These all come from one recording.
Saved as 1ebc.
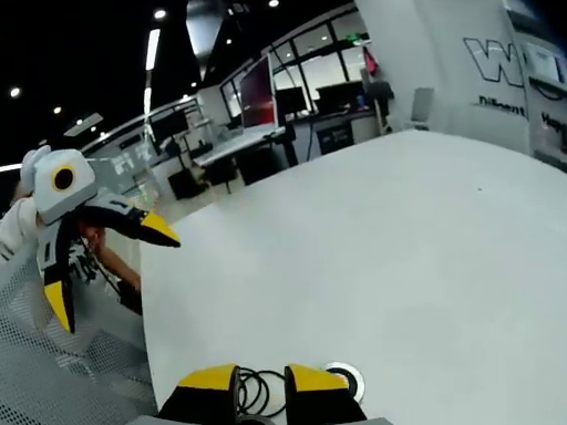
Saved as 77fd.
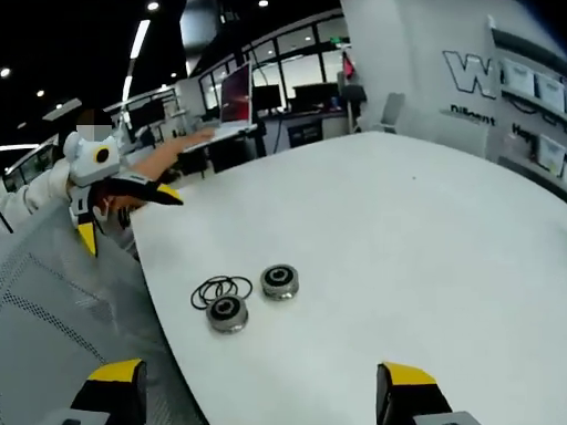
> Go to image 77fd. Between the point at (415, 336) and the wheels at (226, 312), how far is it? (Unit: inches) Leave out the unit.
7
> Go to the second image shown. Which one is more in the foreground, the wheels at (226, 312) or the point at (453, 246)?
wheels at (226, 312)
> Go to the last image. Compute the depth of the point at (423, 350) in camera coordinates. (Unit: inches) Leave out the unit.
6
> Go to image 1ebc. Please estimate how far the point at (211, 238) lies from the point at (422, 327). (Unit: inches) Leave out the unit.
14
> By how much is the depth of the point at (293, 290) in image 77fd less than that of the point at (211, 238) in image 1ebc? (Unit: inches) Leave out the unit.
6
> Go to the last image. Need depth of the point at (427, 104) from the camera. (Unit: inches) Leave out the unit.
59
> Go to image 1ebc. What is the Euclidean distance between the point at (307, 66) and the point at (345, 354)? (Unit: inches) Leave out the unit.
158
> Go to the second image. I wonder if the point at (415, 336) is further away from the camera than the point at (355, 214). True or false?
false
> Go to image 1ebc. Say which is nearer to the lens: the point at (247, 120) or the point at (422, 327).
point at (422, 327)
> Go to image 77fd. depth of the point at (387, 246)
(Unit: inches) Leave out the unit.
12
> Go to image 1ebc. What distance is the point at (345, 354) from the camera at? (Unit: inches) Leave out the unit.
6
